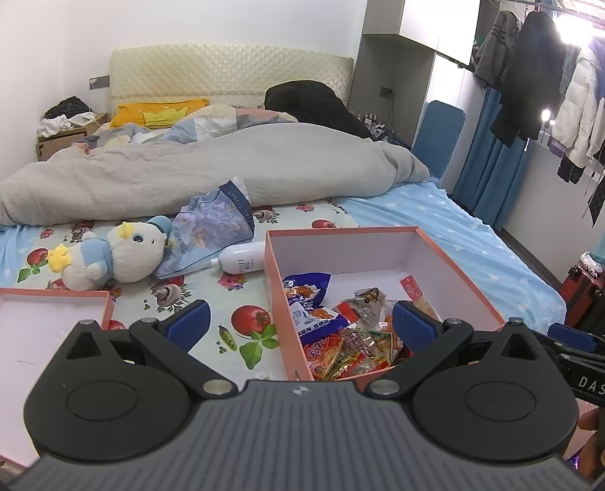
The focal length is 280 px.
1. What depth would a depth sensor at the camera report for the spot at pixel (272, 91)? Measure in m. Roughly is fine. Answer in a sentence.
From where the picture was taken, the spot at pixel (272, 91) is about 1.4 m away.
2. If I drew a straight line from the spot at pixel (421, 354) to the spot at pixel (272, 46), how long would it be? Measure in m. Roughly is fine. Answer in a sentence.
The actual distance between the spot at pixel (421, 354) and the spot at pixel (272, 46) is close to 2.1 m.
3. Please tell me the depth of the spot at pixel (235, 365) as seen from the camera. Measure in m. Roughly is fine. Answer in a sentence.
The camera is separated from the spot at pixel (235, 365) by 0.4 m.
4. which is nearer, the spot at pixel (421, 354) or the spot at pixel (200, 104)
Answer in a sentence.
Between the spot at pixel (200, 104) and the spot at pixel (421, 354), the nearer to the camera turns out to be the spot at pixel (421, 354).
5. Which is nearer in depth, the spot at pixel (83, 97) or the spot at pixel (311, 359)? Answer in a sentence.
Checking the spot at pixel (83, 97) against the spot at pixel (311, 359), the one with less depth is the spot at pixel (311, 359).
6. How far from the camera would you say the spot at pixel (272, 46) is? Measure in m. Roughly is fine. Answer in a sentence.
The depth of the spot at pixel (272, 46) is 1.7 m.
